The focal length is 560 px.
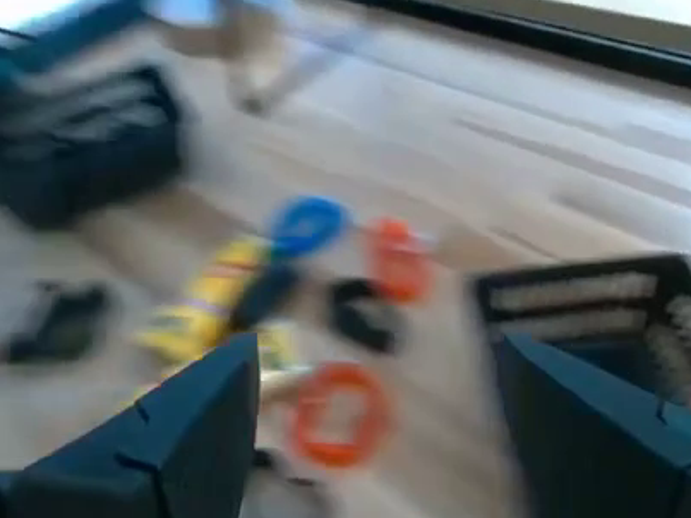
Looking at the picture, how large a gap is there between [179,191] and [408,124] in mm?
194

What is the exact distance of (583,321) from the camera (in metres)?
0.297

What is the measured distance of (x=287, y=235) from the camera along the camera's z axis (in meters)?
0.381

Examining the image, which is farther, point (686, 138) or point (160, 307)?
point (686, 138)

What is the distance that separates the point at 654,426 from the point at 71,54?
0.677m

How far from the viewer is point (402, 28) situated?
0.575 meters

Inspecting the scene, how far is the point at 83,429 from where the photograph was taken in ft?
0.990

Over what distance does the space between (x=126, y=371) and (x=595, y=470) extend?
0.301m

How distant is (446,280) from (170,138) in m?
0.222

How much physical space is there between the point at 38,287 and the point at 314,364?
0.681 ft

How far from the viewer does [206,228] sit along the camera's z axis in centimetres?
40.1

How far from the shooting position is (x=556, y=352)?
95 millimetres

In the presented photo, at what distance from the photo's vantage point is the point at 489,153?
16.81 inches

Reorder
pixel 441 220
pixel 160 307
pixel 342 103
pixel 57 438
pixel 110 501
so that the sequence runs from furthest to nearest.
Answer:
1. pixel 342 103
2. pixel 441 220
3. pixel 160 307
4. pixel 57 438
5. pixel 110 501

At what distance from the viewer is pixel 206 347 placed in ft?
1.043

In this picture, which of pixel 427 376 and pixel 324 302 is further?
pixel 324 302

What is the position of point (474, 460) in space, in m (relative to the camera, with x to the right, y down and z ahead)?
(0.063, 0.098, 0.271)

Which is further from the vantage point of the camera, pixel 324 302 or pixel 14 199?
pixel 14 199

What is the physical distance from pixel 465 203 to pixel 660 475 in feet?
1.117

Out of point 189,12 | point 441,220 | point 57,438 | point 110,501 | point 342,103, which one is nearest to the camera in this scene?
point 110,501

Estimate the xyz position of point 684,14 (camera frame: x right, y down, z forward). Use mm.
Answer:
(156, -113, 255)

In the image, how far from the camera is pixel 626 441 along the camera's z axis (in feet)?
0.223

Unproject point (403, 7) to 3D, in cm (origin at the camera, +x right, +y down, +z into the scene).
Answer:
(6.2, -26.9, 59.3)
